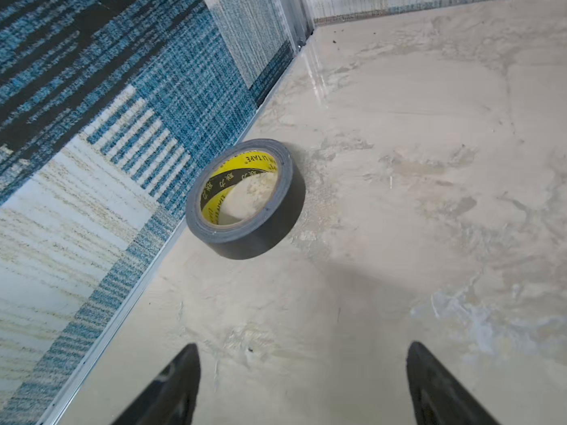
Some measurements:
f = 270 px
* **the surface at [235, 23] z distance from camera:** 37.2 cm
* **true distance the surface at [334, 264] to the surface at [471, 47]:** 26.9 cm
* **depth to the surface at [70, 146]:** 26.1 cm
* **the surface at [471, 47] camera distance:** 26.8 cm
* **the surface at [334, 264] z-depth:** 20.4 cm
